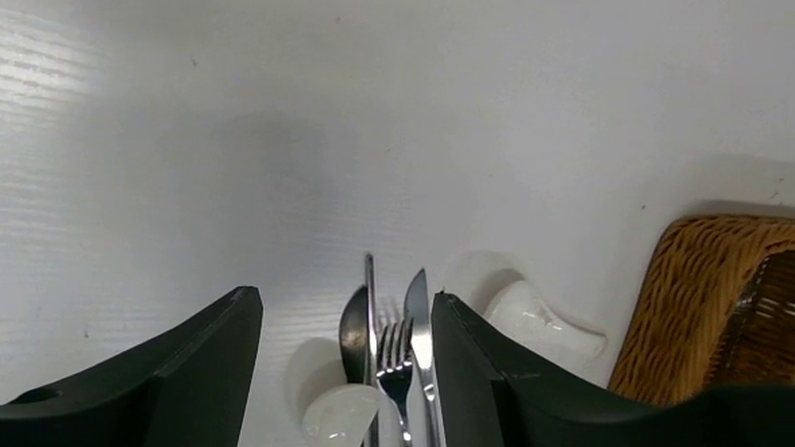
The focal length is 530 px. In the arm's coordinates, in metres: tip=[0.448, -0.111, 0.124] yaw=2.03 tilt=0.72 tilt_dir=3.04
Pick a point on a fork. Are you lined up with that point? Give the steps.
Fork: pixel (394, 373)
Where the gripper would land, going straight down: (252, 218)
Offset right in the picture ~ 0.077 m
Offset up in the picture ~ -0.099 m
Picture right, in the arm's axes = (cos(yaw), sin(yaw)) = (cos(2.03), sin(2.03)) = (-0.443, 0.896)
Picture up, in the arm's axes = (-sin(yaw), cos(yaw)) = (-0.896, -0.443)
Move = offset right * picture right + offset up * picture up = 0.077 * (-0.443, 0.896) + (-0.099) * (-0.896, -0.443) = (0.055, 0.113) m
Goal = tip + move = (0.448, -0.111) + (0.055, 0.113) = (0.503, 0.002) m
Distance to move = sqrt(0.055**2 + 0.113**2) = 0.126 m
Lined up (within 0.02 m)? 0.126 >= 0.02, so no
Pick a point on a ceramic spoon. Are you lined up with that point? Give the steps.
Ceramic spoon: pixel (338, 420)
Where the gripper would land, going straight down: (252, 218)
Offset right in the picture ~ 0.038 m
Offset up in the picture ~ -0.111 m
Picture right, in the arm's axes = (cos(yaw), sin(yaw)) = (cos(2.03), sin(2.03)) = (-0.443, 0.896)
Picture up, in the arm's axes = (-sin(yaw), cos(yaw)) = (-0.896, -0.443)
Move = offset right * picture right + offset up * picture up = 0.038 * (-0.443, 0.896) + (-0.111) * (-0.896, -0.443) = (0.083, 0.083) m
Goal = tip + move = (0.448, -0.111) + (0.083, 0.083) = (0.531, -0.028) m
Distance to move = sqrt(0.083**2 + 0.083**2) = 0.117 m
Lined up (within 0.02 m)? 0.117 >= 0.02, so no
